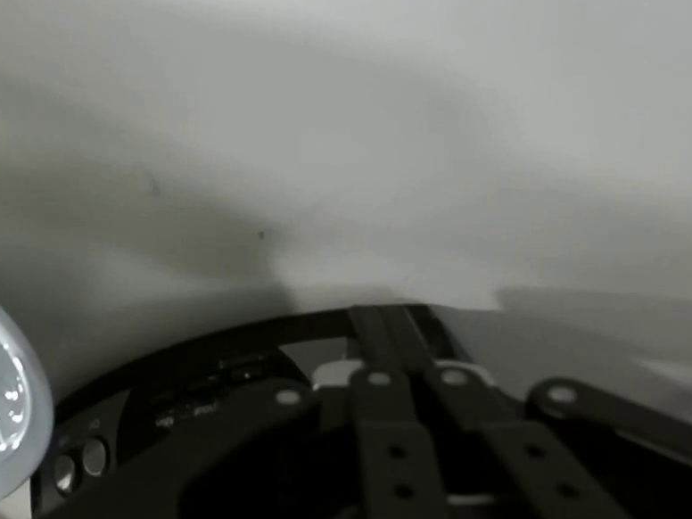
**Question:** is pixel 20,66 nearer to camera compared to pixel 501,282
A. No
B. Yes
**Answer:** B

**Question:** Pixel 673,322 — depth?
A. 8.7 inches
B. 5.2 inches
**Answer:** A

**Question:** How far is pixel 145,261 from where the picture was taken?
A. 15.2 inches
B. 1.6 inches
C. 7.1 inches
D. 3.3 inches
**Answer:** C

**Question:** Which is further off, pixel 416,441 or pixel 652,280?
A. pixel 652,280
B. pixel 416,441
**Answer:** A

